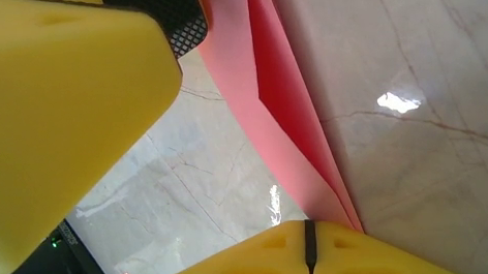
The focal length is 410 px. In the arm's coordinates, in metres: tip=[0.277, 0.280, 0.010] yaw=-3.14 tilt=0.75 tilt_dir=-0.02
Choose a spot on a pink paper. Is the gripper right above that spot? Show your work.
Pink paper: pixel (275, 99)
Going straight down, the gripper lands at: (322, 235)
Offset right in the image ≈ -0.011 m
Offset up in the image ≈ 0.033 m
Image right, in the arm's axes = (cos(yaw), sin(yaw)) = (cos(-3.14), sin(-3.14)) = (-1.000, -0.002)
Image up, in the arm's axes = (-sin(yaw), cos(yaw)) = (0.002, -1.000)
Move = offset right · image right + offset up · image up = -0.011 · (-1.000, -0.002) + 0.033 · (0.002, -1.000) = (0.011, -0.033) m
New position = tip + move = (0.277, 0.280) + (0.011, -0.033) = (0.288, 0.247) m
Length of the move = √(0.011² + (-0.033)²) = 0.035 m
Lined up (within 0.02 m)? 0.035 ≥ 0.02, so no
